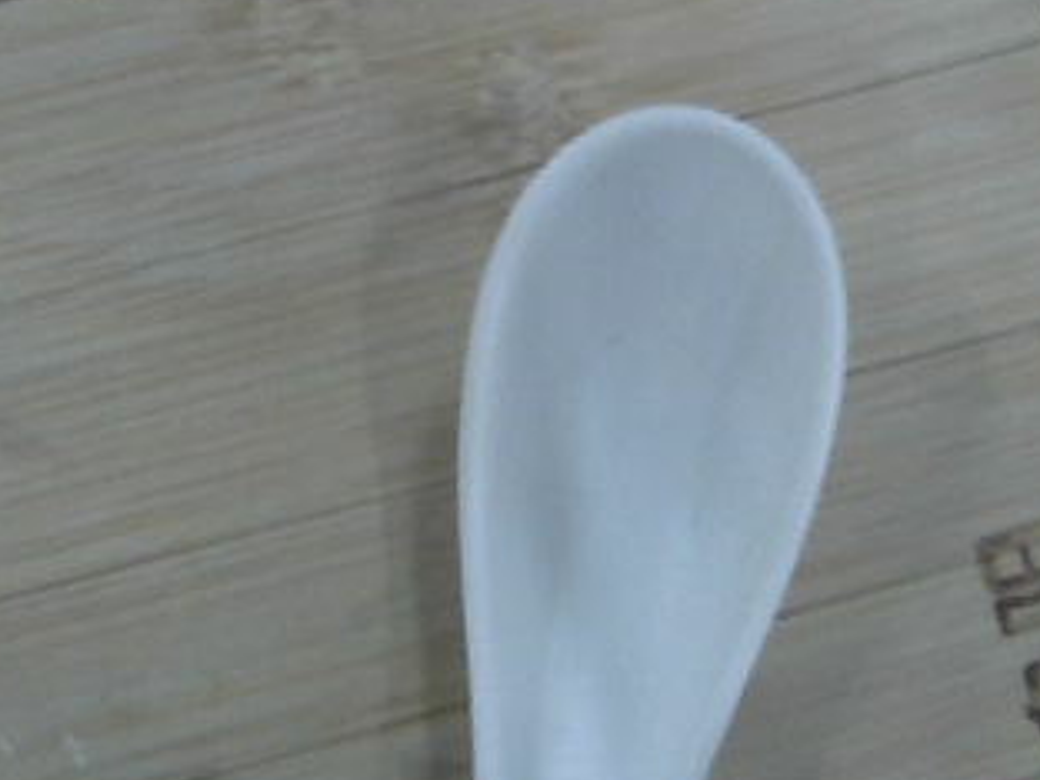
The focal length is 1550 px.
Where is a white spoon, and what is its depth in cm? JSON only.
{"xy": [655, 368], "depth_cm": 15.4}
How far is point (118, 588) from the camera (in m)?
0.15
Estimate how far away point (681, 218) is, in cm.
15.7
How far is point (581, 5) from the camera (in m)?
0.17
